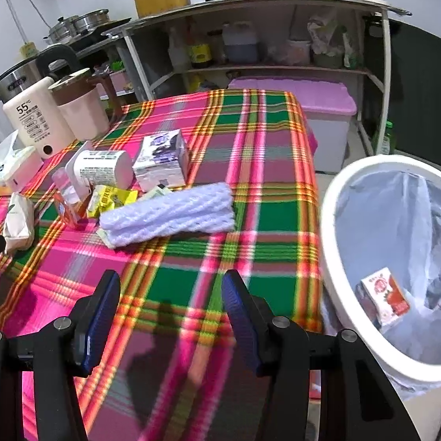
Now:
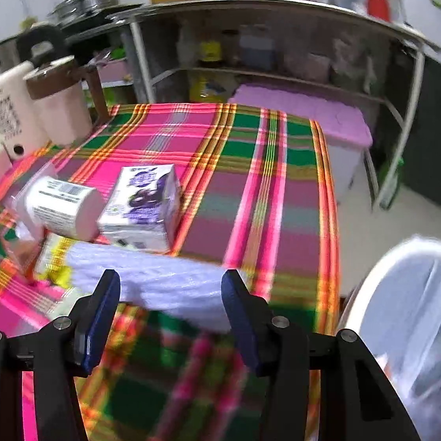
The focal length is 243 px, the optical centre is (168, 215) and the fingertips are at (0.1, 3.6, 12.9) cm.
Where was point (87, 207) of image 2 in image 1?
[122, 163]
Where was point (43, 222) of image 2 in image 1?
[88, 179]
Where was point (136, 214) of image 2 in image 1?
[158, 157]
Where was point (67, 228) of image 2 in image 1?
[108, 178]
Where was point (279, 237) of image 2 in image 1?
[263, 164]
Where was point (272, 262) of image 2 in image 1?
[260, 178]
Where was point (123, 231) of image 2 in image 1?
[151, 172]
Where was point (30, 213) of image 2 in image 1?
[76, 175]
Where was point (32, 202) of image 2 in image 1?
[79, 166]
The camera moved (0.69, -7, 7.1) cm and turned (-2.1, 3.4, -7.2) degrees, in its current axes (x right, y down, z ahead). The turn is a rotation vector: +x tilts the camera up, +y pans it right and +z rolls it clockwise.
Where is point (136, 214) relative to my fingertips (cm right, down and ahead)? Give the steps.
Same point in image 1: (158, 157)
Lens distortion: small
Without the rotation = (158, 157) rotated by (2.1, -3.4, 7.2) degrees = (151, 146)
Parallax in y = 146 - 214 = -68 px
Pixels from centre = 146 - 215 = -69 px
Depth = (focal length × move down - pixels from centre × move ahead) / parallax = (243 × (-7) - (-69) × 7.1) / (-68) = (-1701 - (-489.9)) / (-68) = -1211.1 / (-68) = 17.8 cm
Right of the camera = (x - centre x) × depth / focal length = (136 - 168) × 17.8 / 243 = -2.3 cm
Down from the camera = (y - centre y) × depth / focal length = (214 - 215) × 17.8 / 243 = -0.1 cm
Offset = (right, down, depth) - fingertips = (-2.3, -0.1, 17.8) - (0.1, 3.6, 12.9) = (-2.4, -3.7, 4.9) cm
Is that point where the fingertips would close? no
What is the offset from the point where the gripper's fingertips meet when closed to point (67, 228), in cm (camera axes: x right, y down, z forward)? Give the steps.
Same point in image 1: (108, 178)
Lens distortion: small
Without the rotation = (108, 178) rotated by (2.1, -3.4, 7.2) degrees = (98, 160)
Parallax in y = 160 - 228 = -68 px
Pixels from centre = 160 - 215 = -55 px
Depth = (focal length × move down - pixels from centre × move ahead) / parallax = (243 × (-7) - (-55) × 7.1) / (-68) = (-1701 - (-390.5)) / (-68) = -1310.5 / (-68) = 19.3 cm
Right of the camera ≈ -8.6 cm
Down from the camera ≈ 1.1 cm
Offset = (right, down, depth) - fingertips = (-8.6, 1.1, 19.3) - (0.1, 3.6, 12.9) = (-8.7, -2.5, 6.4) cm
Is that point where the fingertips would close? no
